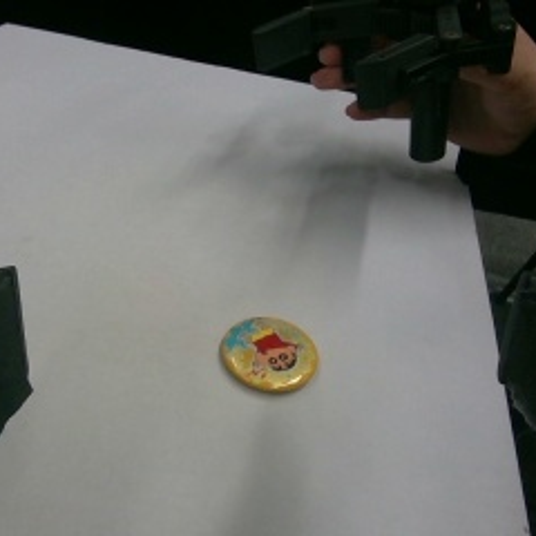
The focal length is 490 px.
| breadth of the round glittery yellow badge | 4.3 centimetres |
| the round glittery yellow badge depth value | 22.1 centimetres |
